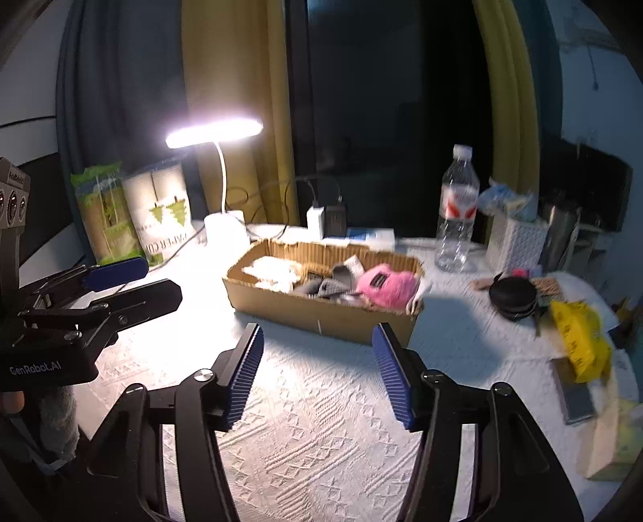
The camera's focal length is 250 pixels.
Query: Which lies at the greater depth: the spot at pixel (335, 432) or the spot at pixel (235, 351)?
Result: The spot at pixel (335, 432)
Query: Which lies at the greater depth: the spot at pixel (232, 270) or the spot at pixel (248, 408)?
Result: The spot at pixel (232, 270)
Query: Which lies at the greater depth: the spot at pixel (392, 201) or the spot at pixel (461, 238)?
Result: The spot at pixel (392, 201)
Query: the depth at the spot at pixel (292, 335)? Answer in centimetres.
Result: ~32 cm
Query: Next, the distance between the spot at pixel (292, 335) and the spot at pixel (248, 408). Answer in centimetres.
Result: ~12 cm
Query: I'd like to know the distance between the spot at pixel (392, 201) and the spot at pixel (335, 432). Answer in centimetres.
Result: ~85 cm
